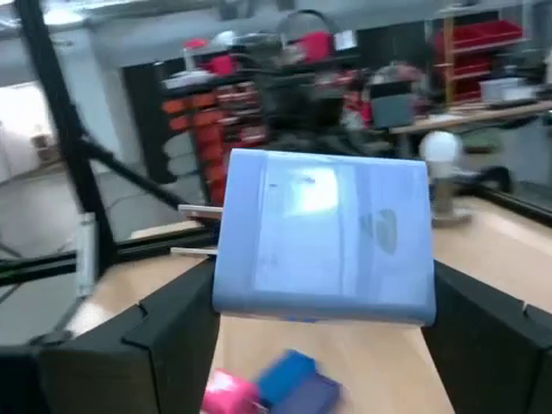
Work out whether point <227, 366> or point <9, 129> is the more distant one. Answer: Measured from the camera, the farther of point <227, 366> and point <9, 129> is point <9, 129>.
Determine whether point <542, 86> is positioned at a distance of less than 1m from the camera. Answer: Nope.
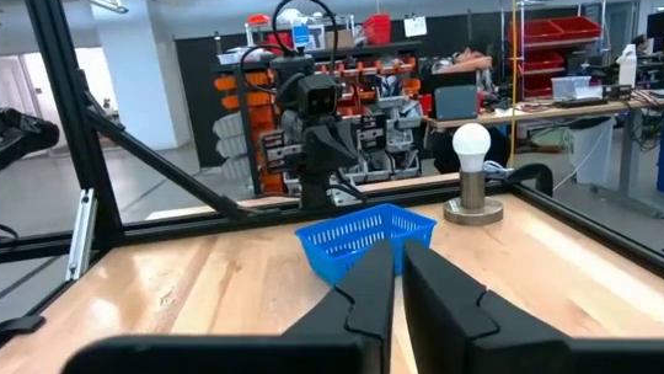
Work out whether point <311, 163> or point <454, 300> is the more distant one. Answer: Measured from the camera, the farther of point <311, 163> and point <454, 300> is point <311, 163>.
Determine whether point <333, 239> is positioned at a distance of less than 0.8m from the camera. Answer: Yep.
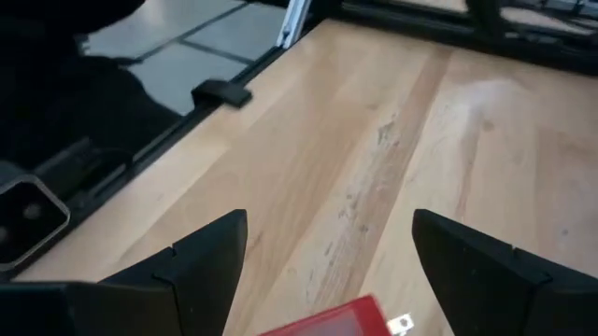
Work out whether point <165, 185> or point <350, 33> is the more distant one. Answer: Measured from the camera, the farther of point <165, 185> and point <350, 33> is point <350, 33>.
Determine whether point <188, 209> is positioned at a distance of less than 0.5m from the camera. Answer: Yep.
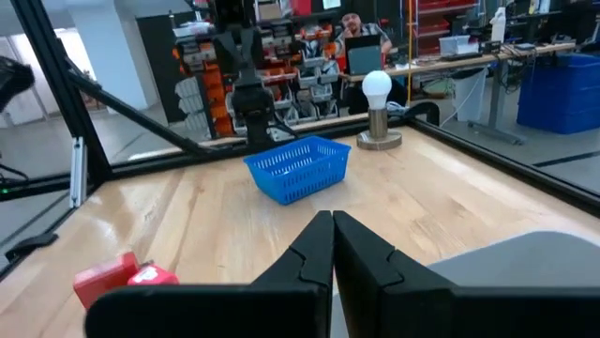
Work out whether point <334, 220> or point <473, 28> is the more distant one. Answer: Measured from the camera, the farther of point <334, 220> and point <473, 28> is point <473, 28>.
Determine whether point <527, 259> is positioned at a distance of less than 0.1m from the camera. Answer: Nope.
